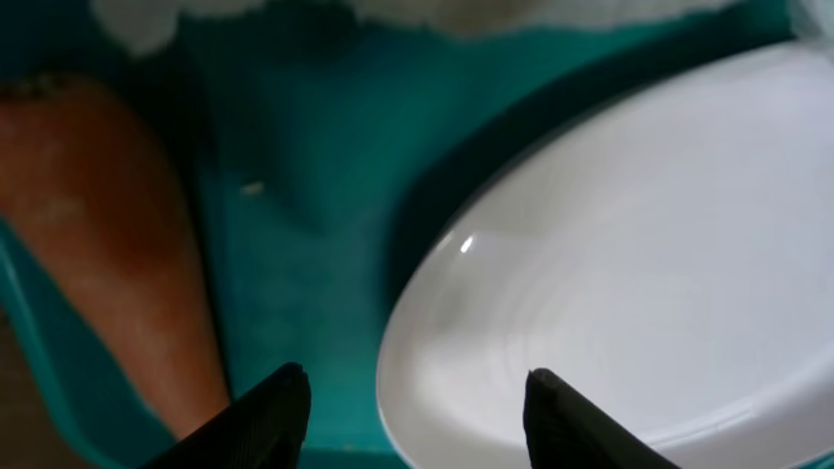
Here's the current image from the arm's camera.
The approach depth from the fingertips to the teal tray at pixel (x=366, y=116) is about 1.1 inches.
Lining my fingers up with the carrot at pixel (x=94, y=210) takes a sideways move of 2.3 inches to the left.
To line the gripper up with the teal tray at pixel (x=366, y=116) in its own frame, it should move 0.4 inches to the left and 2.1 inches up.
